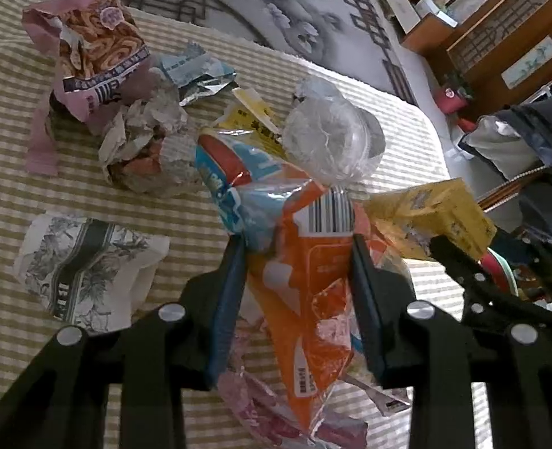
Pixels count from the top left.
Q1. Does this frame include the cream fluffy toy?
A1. no

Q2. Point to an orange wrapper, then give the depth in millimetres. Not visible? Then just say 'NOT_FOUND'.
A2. (312,290), 116 millimetres

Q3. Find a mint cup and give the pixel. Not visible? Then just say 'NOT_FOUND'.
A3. NOT_FOUND

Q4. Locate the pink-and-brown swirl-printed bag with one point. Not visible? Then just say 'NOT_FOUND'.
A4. (95,55)

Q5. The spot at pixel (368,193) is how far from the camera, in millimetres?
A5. 366

